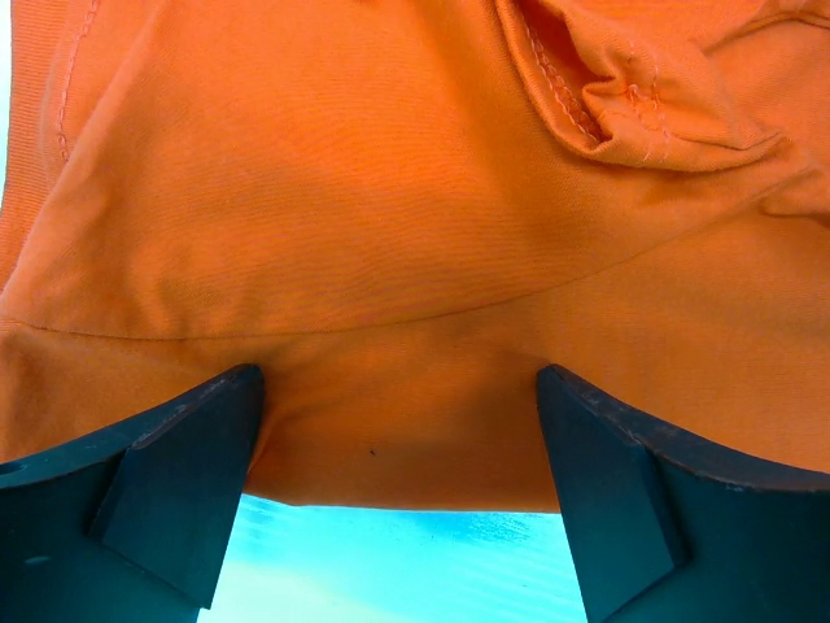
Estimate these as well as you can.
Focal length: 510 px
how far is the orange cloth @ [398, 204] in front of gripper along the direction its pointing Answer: The orange cloth: 0.028 meters.
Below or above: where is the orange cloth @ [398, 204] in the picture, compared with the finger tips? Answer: The orange cloth @ [398, 204] appears above the finger tips in the picture.
